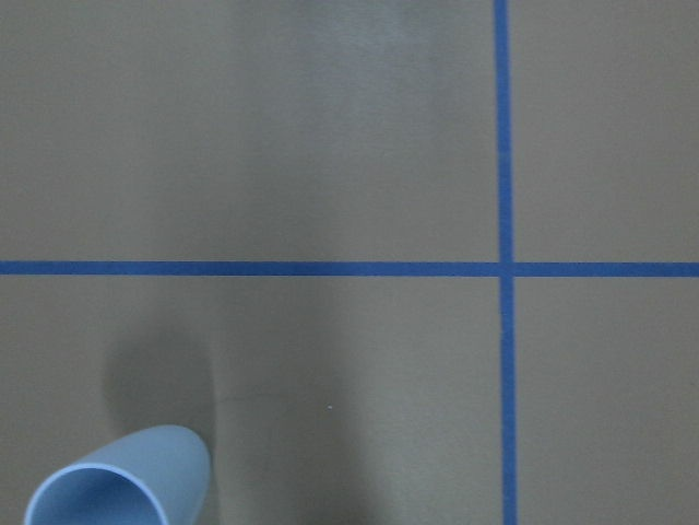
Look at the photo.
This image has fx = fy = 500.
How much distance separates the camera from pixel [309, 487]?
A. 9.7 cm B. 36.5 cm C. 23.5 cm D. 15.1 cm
B
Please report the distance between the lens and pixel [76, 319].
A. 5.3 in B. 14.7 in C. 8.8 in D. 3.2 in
B
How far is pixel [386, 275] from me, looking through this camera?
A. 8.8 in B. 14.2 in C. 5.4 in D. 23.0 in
B
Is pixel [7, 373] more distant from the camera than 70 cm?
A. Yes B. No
B
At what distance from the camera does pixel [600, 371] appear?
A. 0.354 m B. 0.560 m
A
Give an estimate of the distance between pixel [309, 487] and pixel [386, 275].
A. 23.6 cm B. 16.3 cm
B
